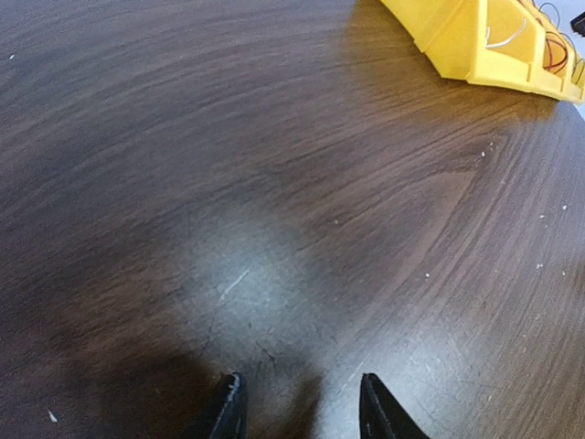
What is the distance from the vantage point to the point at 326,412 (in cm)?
10.5

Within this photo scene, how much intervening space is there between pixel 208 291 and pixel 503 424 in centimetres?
17.2

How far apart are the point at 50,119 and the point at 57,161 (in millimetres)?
28

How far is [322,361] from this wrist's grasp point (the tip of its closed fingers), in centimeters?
2.0

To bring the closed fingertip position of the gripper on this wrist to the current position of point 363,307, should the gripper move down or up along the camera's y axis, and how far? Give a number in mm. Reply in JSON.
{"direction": "up", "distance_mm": 20}

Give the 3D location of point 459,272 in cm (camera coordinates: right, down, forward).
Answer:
(8.4, 2.3, 14.7)

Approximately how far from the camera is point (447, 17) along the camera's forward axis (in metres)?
0.176

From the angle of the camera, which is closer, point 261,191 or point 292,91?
point 261,191

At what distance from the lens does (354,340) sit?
0.118 meters

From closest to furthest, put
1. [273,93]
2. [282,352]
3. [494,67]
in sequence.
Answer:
[282,352], [273,93], [494,67]

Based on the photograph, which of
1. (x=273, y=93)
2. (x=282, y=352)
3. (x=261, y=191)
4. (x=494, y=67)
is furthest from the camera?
(x=494, y=67)

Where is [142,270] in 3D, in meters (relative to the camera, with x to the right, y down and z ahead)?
(-0.059, 0.015, 0.104)

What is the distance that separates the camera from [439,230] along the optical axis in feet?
0.499

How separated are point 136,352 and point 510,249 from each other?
8.28 inches

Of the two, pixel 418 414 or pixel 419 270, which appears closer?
pixel 418 414

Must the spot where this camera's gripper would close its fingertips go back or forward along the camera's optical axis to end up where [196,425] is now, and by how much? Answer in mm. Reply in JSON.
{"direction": "back", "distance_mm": 32}

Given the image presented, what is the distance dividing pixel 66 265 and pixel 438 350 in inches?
6.47

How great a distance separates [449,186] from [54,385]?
0.216 m

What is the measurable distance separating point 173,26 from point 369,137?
0.140 m

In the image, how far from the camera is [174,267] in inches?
4.25

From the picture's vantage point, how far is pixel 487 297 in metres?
0.147

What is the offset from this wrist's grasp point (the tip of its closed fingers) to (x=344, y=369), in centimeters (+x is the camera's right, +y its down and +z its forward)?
(1.6, 0.3, 2.0)

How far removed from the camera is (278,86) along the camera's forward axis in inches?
6.10

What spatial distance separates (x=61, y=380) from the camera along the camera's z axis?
7.9 centimetres

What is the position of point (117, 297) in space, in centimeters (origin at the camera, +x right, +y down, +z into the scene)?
(-6.7, 2.5, 9.7)

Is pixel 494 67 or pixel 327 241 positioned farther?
pixel 494 67

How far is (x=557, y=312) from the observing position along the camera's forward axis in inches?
6.51
